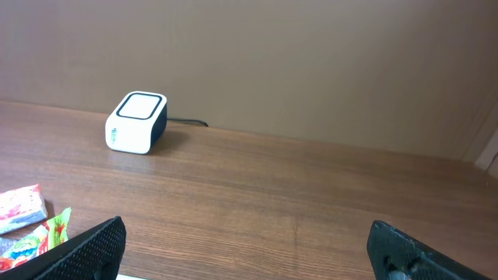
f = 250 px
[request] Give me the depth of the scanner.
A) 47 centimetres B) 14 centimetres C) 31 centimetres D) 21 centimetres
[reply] A) 47 centimetres
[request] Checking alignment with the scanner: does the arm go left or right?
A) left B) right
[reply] A) left
